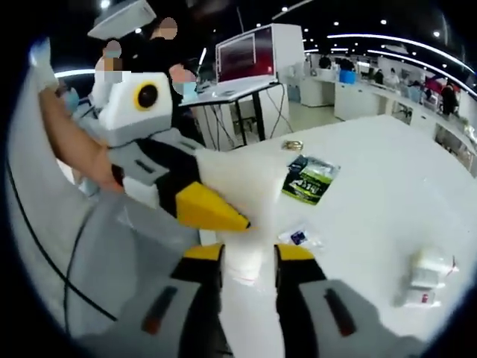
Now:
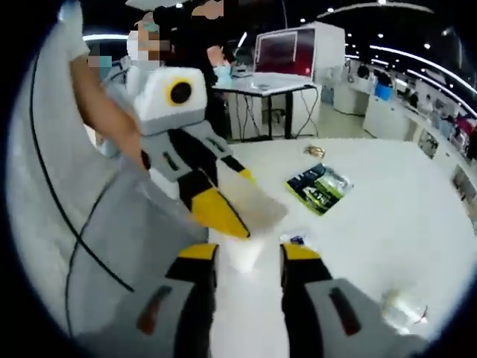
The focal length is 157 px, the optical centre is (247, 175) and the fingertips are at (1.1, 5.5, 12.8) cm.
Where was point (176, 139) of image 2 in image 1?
[147, 147]
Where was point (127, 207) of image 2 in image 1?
[110, 238]
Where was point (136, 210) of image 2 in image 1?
[120, 240]
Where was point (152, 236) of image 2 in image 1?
[143, 265]
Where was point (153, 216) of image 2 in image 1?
[141, 244]
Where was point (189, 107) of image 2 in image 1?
[157, 111]
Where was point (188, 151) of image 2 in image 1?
[163, 155]
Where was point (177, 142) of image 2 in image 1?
[149, 149]
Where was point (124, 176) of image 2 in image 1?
[102, 207]
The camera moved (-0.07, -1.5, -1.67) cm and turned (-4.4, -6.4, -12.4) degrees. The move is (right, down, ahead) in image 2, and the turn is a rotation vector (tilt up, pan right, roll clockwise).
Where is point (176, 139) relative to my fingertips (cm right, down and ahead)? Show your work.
In image 1: (147, 147)
Lens distortion: too large to triangulate
Depth by eye ≈ 15.1 cm
Right of the camera ≈ -7.6 cm
Down from the camera ≈ -3.7 cm
From the fingertips = (right, down, depth) - fingertips = (-7.6, -3.7, 15.1) - (1.1, 5.5, 12.8) = (-8.7, -9.2, 2.3) cm
Would closing now pinch that exact spot? no
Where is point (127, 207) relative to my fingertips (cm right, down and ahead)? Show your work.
In image 1: (110, 238)
Lens distortion: too large to triangulate
Depth by eye ≈ 17.7 cm
Right of the camera ≈ -17.8 cm
Down from the camera ≈ 4.8 cm
From the fingertips = (right, down, depth) - fingertips = (-17.8, 4.8, 17.7) - (1.1, 5.5, 12.8) = (-18.9, -0.7, 4.9) cm
Would closing now pinch that exact spot? no
